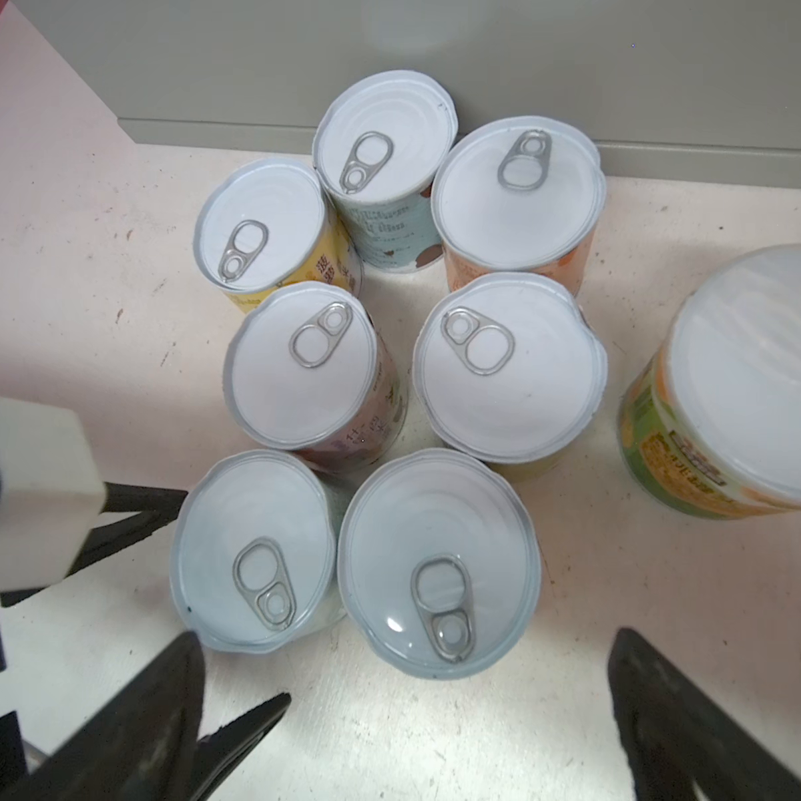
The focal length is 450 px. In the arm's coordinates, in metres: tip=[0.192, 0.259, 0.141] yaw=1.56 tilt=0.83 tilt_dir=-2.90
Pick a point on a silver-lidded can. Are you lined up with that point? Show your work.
Silver-lidded can: pixel (316, 398)
Where the gripper would land if it went straight down: (446, 617)
Error right in the picture ≈ -0.054 m
Error up in the picture ≈ 0.080 m
Picture right, in the arm's axes = (cos(yaw), sin(yaw)) = (cos(1.56), sin(1.56)) = (0.011, 1.000)
Picture up, in the arm's axes = (-sin(yaw), cos(yaw)) = (-1.000, 0.011)
Move = error right * picture right + error up * picture up = -0.054 * (0.011, 1.000) + 0.080 * (-1.000, 0.011) = (-0.081, -0.053) m
New position = tip + move = (0.192, 0.259) + (-0.081, -0.053) = (0.111, 0.206) m
Distance to move = sqrt((-0.081)^2 + (-0.053)^2) = 0.097 m
Lined up (within 0.02 m)? 0.097 >= 0.02, so no
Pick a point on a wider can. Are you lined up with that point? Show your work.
Wider can: pixel (272, 237)
Where the gripper would land if it went straight down: (446, 617)
Error right in the picture ≈ -0.081 m
Error up in the picture ≈ 0.162 m
Picture right, in the arm's axes = (cos(yaw), sin(yaw)) = (cos(1.56), sin(1.56)) = (0.011, 1.000)
Picture up, in the arm's axes = (-sin(yaw), cos(yaw)) = (-1.000, 0.011)
Move = error right * picture right + error up * picture up = -0.081 * (0.011, 1.000) + 0.162 * (-1.000, 0.011) = (-0.163, -0.079) m
New position = tip + move = (0.192, 0.259) + (-0.163, -0.079) = (0.029, 0.180) m
Distance to move = sqrt((-0.163)^2 + (-0.079)^2) = 0.181 m
Lined up (within 0.02 m)? 0.181 >= 0.02, so no
